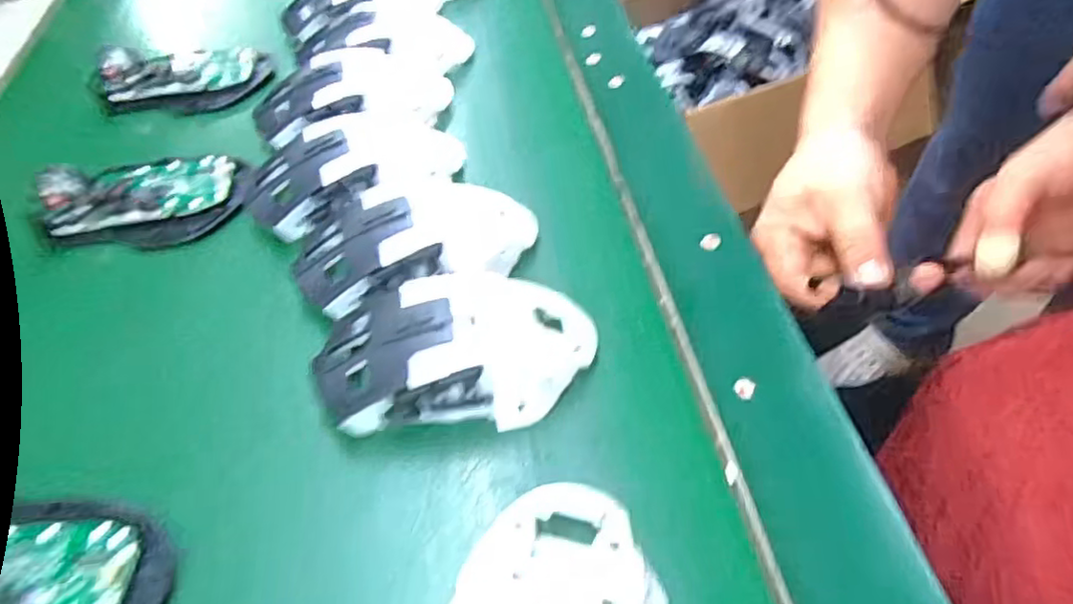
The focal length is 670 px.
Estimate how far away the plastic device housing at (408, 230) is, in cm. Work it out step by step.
Opposite edges: (294, 276), (535, 215)
Real span ≈ 12.0 cm
Span in pixels = √((535 − 294)² + (276 − 215)²) = 249 px
Distance = focal length × real span ÷ span in pixels = 670 × 12.0 ÷ 249 = 32.3 cm
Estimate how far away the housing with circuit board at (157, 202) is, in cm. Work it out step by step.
Opposite edges: (35, 211), (246, 196)
Real span ≈ 11.8 cm
Span in pixels = √((246 − 35)² + (211 − 196)²) = 212 px
Distance = focal length × real span ÷ span in pixels = 670 × 11.8 ÷ 212 = 37.3 cm
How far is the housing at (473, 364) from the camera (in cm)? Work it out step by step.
Opposite edges: (312, 363), (597, 354)
Real span ≈ 11.9 cm
Span in pixels = √((597 − 312)² + (363 − 354)²) = 285 px
Distance = focal length × real span ÷ span in pixels = 670 × 11.9 ÷ 285 = 28.0 cm
